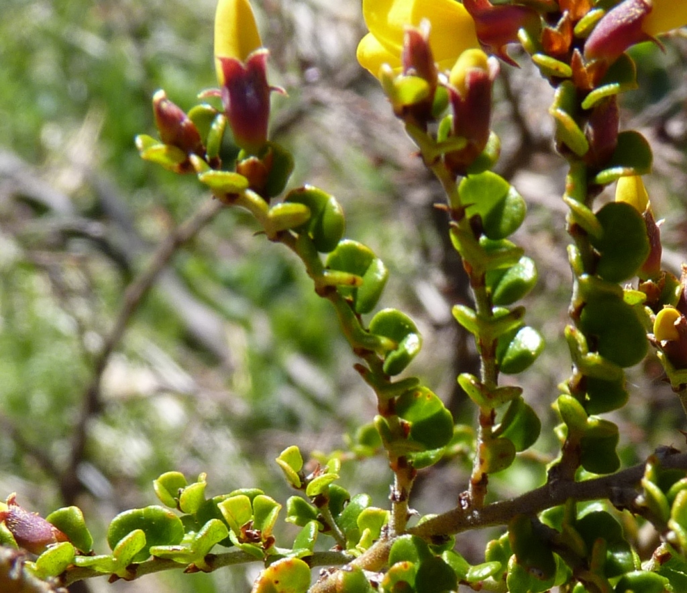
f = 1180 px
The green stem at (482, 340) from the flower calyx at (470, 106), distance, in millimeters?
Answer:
15mm
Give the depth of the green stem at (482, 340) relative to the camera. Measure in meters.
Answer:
0.072m
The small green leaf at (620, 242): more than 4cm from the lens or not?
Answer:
yes
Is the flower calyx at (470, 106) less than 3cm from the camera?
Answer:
no
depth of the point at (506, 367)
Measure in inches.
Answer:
3.0in
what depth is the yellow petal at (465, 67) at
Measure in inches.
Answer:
2.6in
